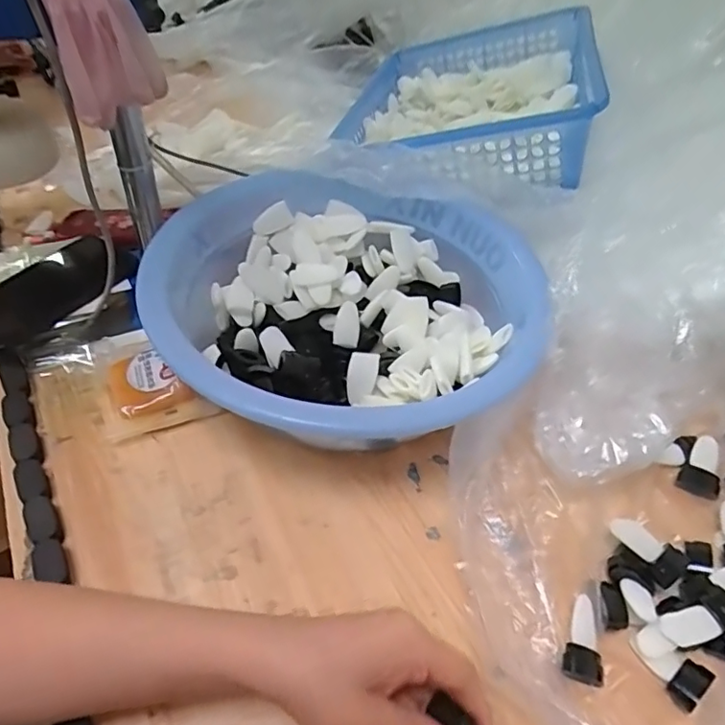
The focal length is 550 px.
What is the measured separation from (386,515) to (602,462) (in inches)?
6.89

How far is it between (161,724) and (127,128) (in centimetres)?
43.3

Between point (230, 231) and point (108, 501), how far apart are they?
0.278m

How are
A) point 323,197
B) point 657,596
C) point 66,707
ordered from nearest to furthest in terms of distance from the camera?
1. point 66,707
2. point 657,596
3. point 323,197

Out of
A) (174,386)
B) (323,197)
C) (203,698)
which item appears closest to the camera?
(203,698)

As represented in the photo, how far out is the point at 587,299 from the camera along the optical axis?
48.8 cm

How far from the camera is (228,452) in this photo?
1.530 ft

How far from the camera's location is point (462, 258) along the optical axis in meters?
0.581

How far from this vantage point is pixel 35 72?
0.833 metres

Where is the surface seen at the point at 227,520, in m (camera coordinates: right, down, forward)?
(-0.105, 0.123, 0.427)

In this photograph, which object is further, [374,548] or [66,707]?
[374,548]

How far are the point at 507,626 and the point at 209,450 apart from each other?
0.884ft

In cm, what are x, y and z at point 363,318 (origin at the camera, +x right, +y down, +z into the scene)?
(0.1, -4.5, 56.9)

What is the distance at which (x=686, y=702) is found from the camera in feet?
1.162

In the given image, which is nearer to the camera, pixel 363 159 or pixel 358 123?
pixel 363 159

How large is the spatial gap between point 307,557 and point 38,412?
0.274 metres

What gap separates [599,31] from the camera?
878mm

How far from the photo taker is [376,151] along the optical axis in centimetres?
56.8

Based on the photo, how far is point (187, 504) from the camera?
431 mm

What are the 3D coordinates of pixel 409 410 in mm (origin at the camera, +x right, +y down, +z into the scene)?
(31, 32, 367)

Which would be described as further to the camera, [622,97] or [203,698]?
[622,97]

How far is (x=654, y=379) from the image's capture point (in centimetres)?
44.5

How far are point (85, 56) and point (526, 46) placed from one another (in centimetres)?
69.2
